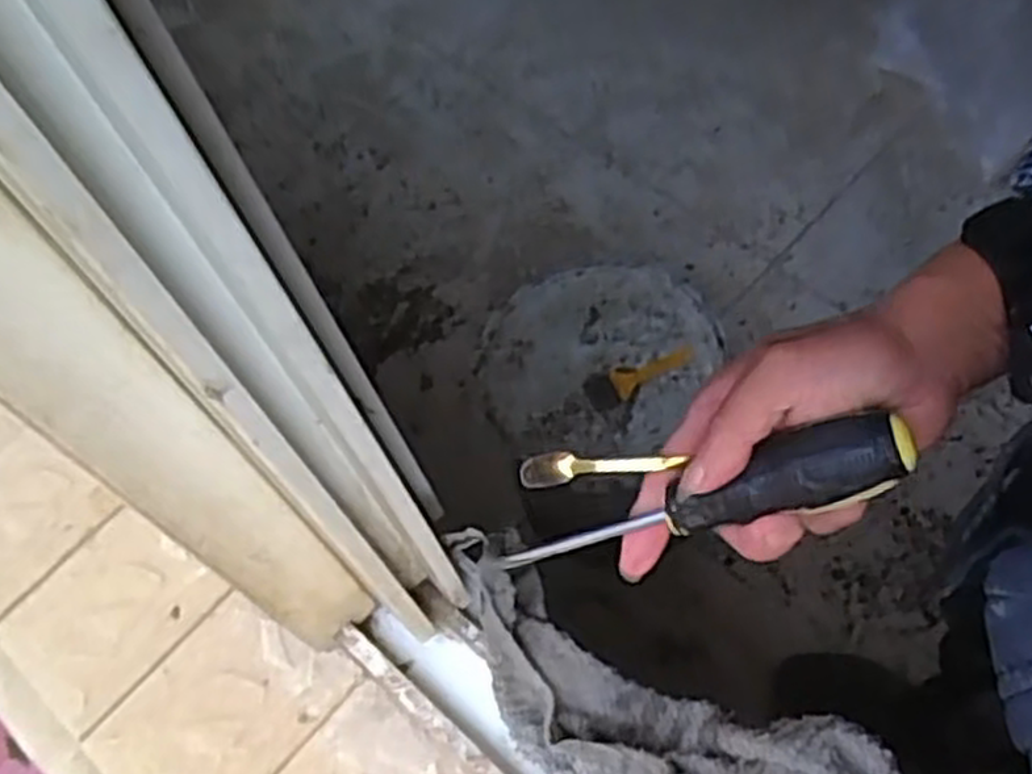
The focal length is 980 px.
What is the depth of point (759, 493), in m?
0.401
